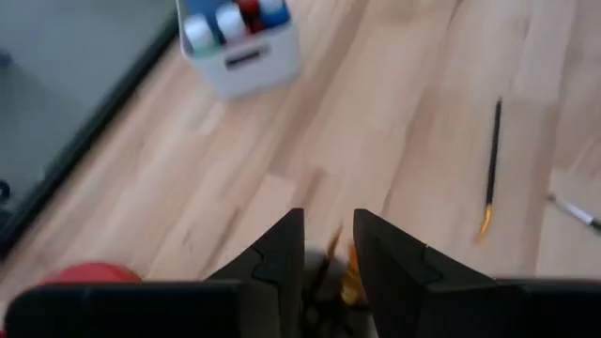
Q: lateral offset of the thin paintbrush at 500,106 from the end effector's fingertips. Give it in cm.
20.8 to the right
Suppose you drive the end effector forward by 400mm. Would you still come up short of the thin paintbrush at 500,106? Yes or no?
No.
